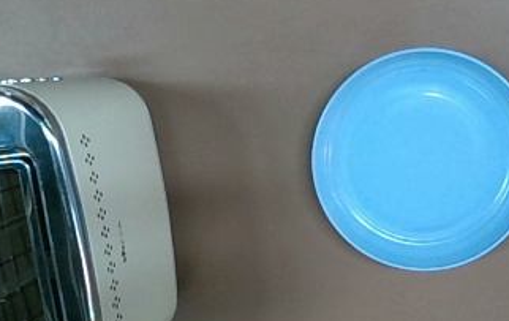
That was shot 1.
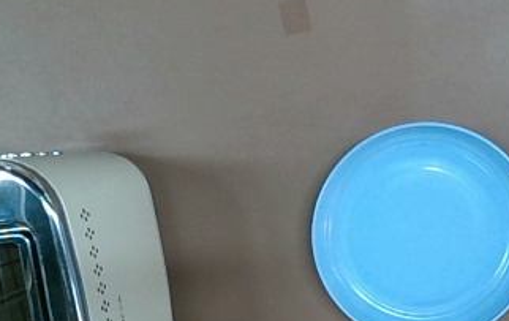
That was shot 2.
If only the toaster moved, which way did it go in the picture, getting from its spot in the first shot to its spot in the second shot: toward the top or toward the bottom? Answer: toward the bottom
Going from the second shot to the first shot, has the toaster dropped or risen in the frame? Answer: risen
